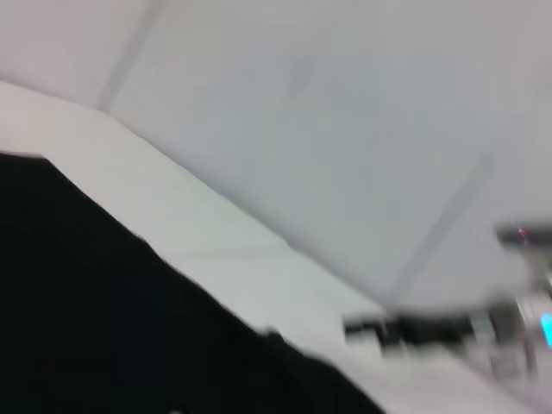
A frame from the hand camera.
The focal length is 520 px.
Input: What depth does the camera see the shirt at (104, 329) at?
(A) 14.8cm
(B) 21.1cm
(C) 30.0cm
(D) 42.8cm
Output: D
Input: between pixel (111, 287) and pixel (399, 97) which is further from camera
(A) pixel (399, 97)
(B) pixel (111, 287)
Output: A
Input: What's the depth of pixel (166, 321) in this frame?
(A) 75.0cm
(B) 181.5cm
(C) 116.7cm
(D) 48.2cm
Output: D
Input: Say how much deeper pixel (86, 220) sits than pixel (223, 364).
(A) 13.3cm
(B) 21.7cm
Output: A
Input: If I'm looking through this camera, how far away is pixel (535, 43)?
(A) 43.4cm
(B) 75.9cm
Output: B
Input: Please tell me the depth of pixel (288, 252) as seen from the camera.
(A) 10.8cm
(B) 43.5cm
(C) 87.3cm
(D) 21.7cm
Output: C
Input: I'd like to know the distance between pixel (86, 220) and the shirt at (104, 329).
(A) 42.3cm
(B) 29.3cm
(C) 20.2cm
Output: C
